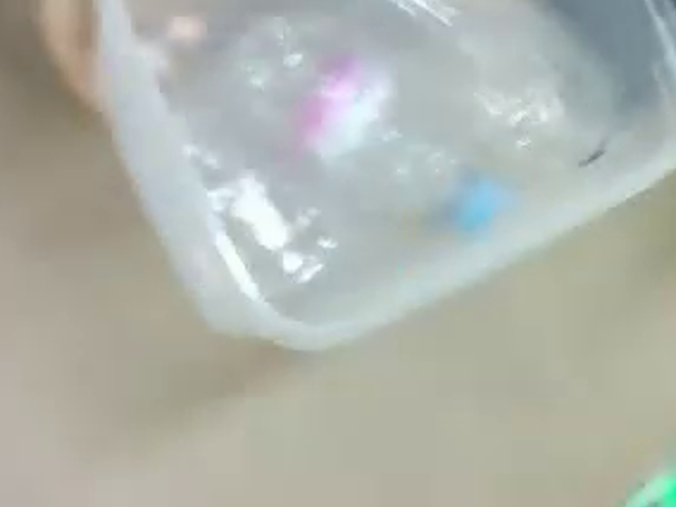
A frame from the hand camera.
The Euclidean distance from the surface at <291, 427> to the surface at <612, 470> measures 28.6 centimeters.
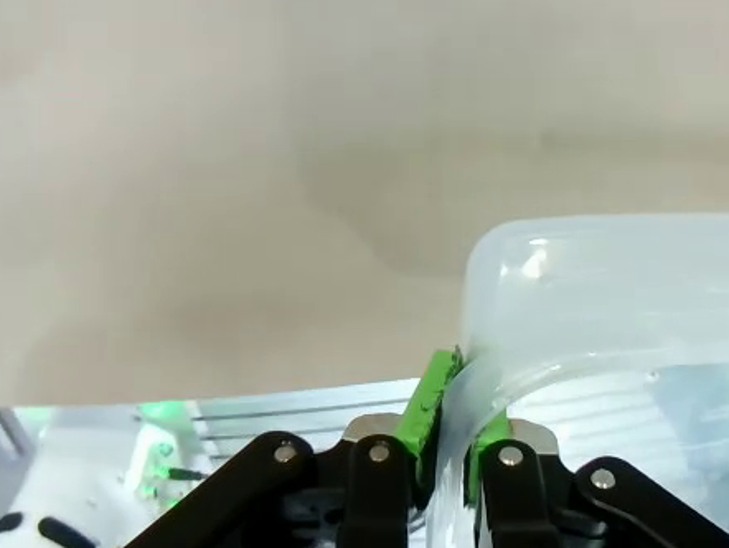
The Euclidean distance from the surface at <329, 324> to the surface at <423, 319> measures 5.9 centimeters.
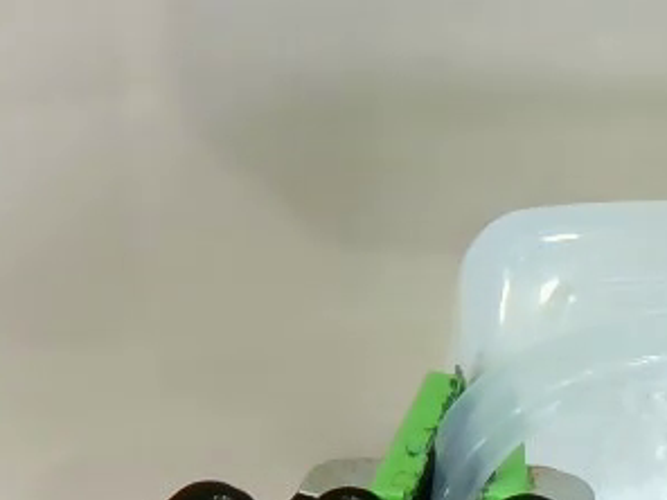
The Euclidean distance from the surface at <37, 311> to the surface at <665, 84> measures 31.8 centimeters.
